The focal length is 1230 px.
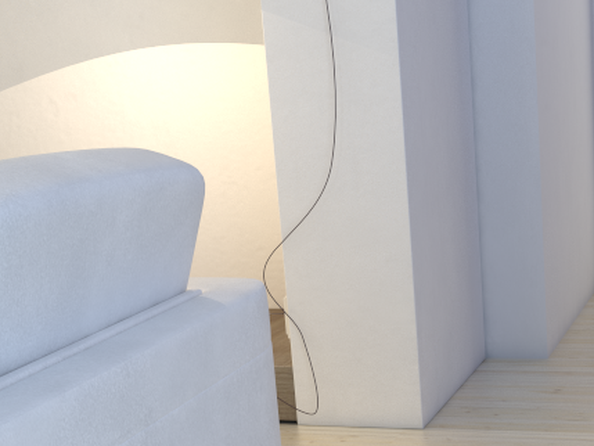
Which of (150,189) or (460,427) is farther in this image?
(460,427)

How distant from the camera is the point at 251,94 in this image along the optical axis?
3.95 meters

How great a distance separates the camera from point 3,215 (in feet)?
5.33

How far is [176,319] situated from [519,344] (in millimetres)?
2000

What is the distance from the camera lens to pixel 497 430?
3088 millimetres

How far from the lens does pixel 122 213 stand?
1.91 m

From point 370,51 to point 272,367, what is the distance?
1071 millimetres

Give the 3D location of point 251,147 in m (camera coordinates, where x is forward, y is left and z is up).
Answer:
(3.98, 0.15, 0.24)

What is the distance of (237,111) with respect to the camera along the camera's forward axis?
3974 mm

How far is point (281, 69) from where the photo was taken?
3.13 meters

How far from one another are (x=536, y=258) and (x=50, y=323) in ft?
7.23

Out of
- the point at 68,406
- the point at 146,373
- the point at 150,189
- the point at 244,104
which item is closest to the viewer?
the point at 68,406

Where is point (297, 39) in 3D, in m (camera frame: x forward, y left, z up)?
(3.11, 0.00, 0.45)

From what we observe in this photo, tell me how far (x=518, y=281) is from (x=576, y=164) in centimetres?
73

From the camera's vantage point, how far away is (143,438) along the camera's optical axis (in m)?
1.78

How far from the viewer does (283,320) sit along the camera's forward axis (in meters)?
3.84

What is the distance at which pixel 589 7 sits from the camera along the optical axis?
15.0 feet

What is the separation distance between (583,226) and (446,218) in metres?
1.18

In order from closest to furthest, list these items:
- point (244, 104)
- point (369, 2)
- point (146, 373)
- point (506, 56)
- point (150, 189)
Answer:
point (146, 373) < point (150, 189) < point (369, 2) < point (506, 56) < point (244, 104)

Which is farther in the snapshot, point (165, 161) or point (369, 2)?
point (369, 2)

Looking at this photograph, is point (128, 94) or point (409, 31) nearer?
point (409, 31)

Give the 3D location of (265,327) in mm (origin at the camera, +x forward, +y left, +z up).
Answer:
(2212, 57, -189)

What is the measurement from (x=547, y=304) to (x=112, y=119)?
155cm
